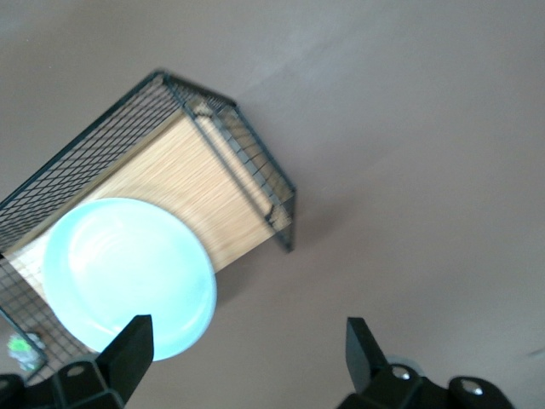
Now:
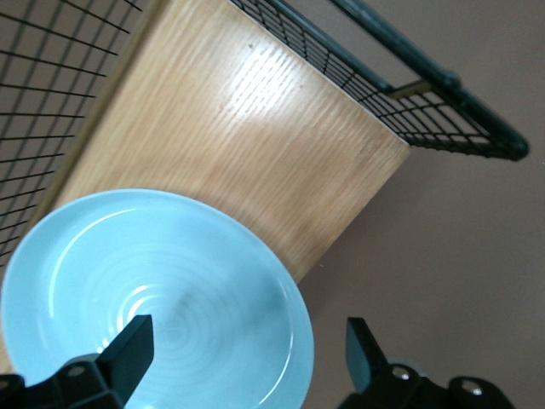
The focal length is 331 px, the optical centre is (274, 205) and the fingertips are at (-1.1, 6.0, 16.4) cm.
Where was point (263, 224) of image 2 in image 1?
[206, 236]
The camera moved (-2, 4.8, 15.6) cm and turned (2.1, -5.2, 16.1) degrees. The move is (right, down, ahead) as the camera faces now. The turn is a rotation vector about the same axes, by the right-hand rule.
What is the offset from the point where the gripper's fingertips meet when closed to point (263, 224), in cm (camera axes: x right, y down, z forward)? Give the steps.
Same point in image 1: (206, 236)
Lens distortion: small
With the camera's turn undone = (206, 236) rotated by (-2.1, 5.2, -16.1) degrees = (249, 261)
Parallax in y = 261 - 224 = 37 px
Pixels from centre = 261 - 205 = 56 px
Depth = (focal length · move down - pixels from centre · move ahead) / parallax = (331 · 4.8 - 56 · 15.6) / 37 = (1588.8 - 873.6) / 37 = 715.2 / 37 = 19.3 cm
Right of the camera = (x - centre x) · depth / focal length = (263 - 274) · 19.3 / 331 = -0.6 cm
Down from the camera = (y - centre y) · depth / focal length = (224 - 205) · 19.3 / 331 = 1.1 cm
From the fingertips = (right, down, depth) - fingertips = (-0.6, 1.1, 19.3) - (-1.1, 6.0, 16.4) = (0.5, -4.9, 2.9) cm
Would the fingertips close on that exact spot? no
